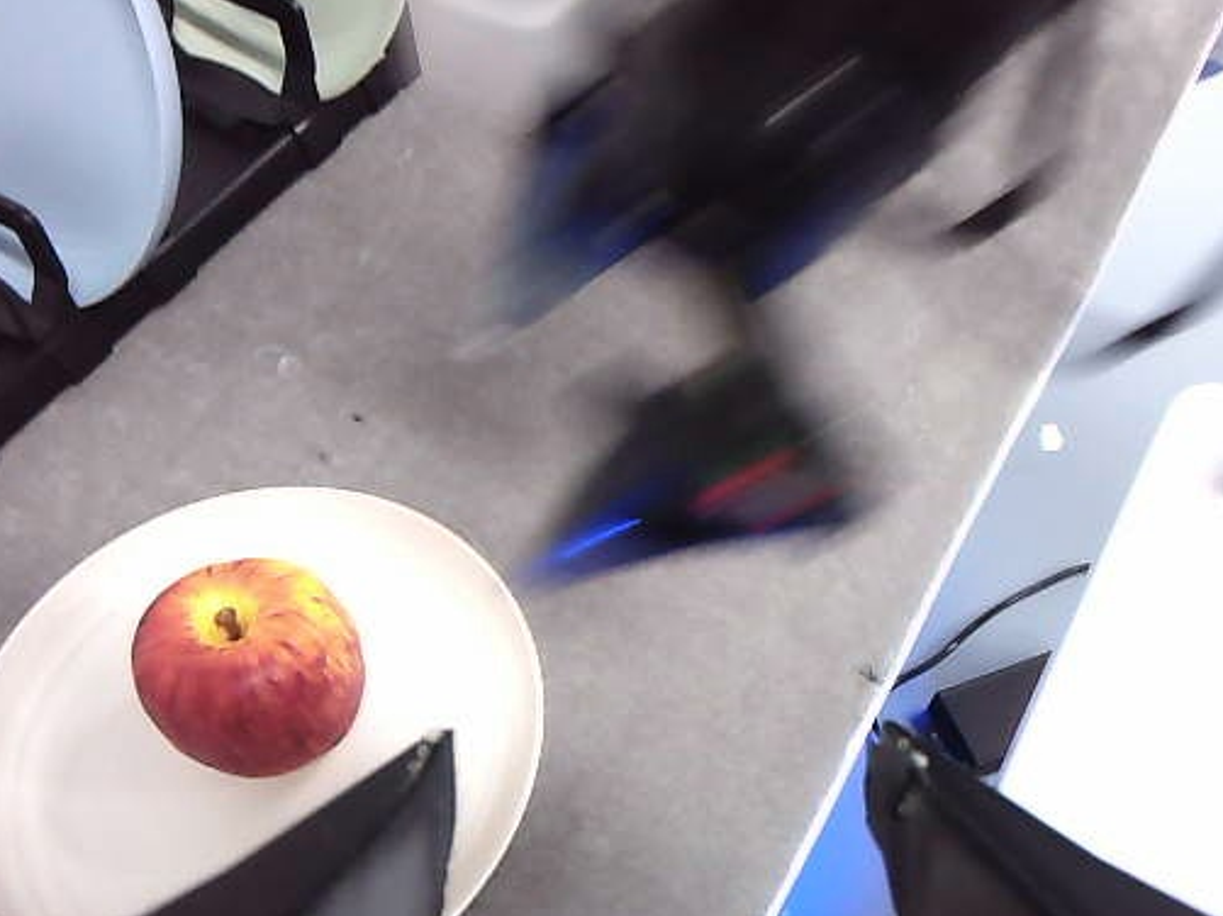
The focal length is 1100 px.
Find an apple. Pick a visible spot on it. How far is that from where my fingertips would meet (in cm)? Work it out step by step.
Where the fingertips would meet: pixel (665, 763), depth ~ 13.3 cm
Apple: pixel (249, 673), depth ~ 34.8 cm
Forward = object depth - fingertip depth = 34.8 - 13.3 = 21.5 cm
Right of the fingertips ~ -13.1 cm
Down from the fingertips ~ 1.5 cm
Total distance = sqrt(forward**2 + right**2 + down**2) = sqrt(21.5**2 + (-13.1)**2 + 1.5**2) = 25.2 cm
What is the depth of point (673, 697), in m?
0.428
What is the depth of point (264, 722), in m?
0.352
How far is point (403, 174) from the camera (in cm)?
57.3
